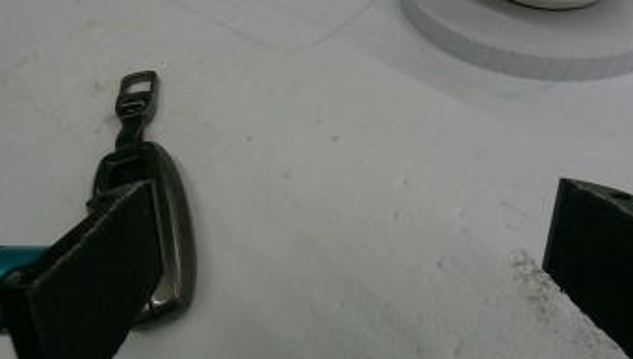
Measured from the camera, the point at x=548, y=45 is 22 centimetres away.
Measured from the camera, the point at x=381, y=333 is 15 centimetres away.
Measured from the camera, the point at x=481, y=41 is 23 centimetres away.
